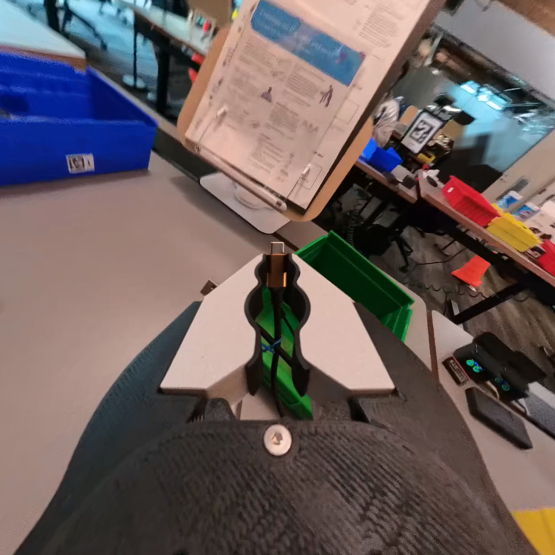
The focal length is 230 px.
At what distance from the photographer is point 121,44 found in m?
3.117

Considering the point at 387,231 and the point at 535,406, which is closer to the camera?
the point at 535,406

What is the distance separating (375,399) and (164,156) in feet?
2.266

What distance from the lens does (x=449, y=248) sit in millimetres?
3512

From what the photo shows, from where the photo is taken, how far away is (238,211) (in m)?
0.557

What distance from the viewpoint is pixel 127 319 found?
0.304 meters

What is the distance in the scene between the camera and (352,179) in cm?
165.1

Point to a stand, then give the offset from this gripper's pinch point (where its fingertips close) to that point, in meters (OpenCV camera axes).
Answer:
(285, 105), offset (0.014, -0.305, 0.280)

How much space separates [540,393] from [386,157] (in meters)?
1.458

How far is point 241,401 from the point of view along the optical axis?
299mm

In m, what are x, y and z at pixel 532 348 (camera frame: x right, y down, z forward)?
(2.764, 0.768, 2.520)

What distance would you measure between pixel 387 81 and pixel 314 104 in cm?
12.9

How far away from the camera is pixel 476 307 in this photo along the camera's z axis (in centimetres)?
201.6

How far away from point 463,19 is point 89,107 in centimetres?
746.6

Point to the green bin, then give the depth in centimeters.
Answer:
[354,279], 48.8 centimeters

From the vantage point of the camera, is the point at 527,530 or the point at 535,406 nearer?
the point at 527,530

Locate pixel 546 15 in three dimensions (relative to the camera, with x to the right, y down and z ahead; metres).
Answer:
(4.626, -4.501, 4.004)

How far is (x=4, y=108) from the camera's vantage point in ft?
1.385

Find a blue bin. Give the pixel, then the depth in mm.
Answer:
(75,140), 373 mm

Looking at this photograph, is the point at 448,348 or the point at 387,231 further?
the point at 387,231

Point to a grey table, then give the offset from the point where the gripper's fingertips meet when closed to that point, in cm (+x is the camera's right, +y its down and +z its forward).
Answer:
[90, 255], offset (-27.2, -1.8, 18.5)
